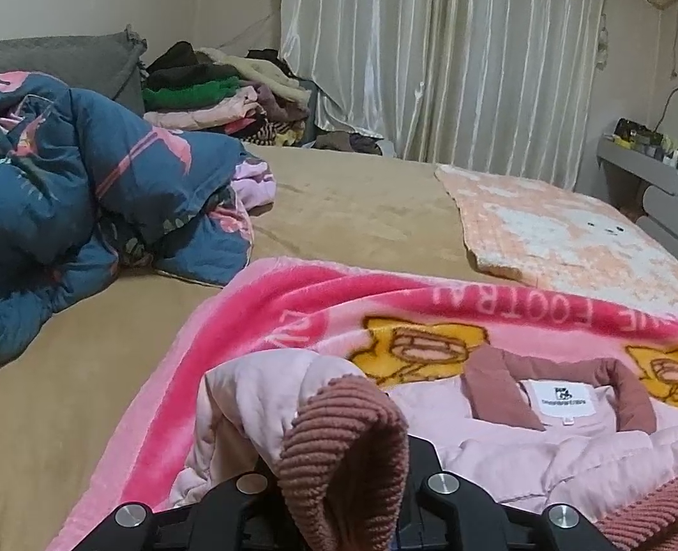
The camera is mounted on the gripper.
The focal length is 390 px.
Q: what's the real distance the bright pink cartoon blanket at (281,315) to the crumpled blue flamingo quilt at (26,216)
In centimetres, please. Digits only.
A: 40.1
Q: Farther one, the crumpled blue flamingo quilt at (26,216) or the orange-and-white blanket at (555,235)?
A: orange-and-white blanket
Q: In this photo, does point (428,92) lie less than 400 cm from the point the shot was taken from? Return a boolean.
A: true
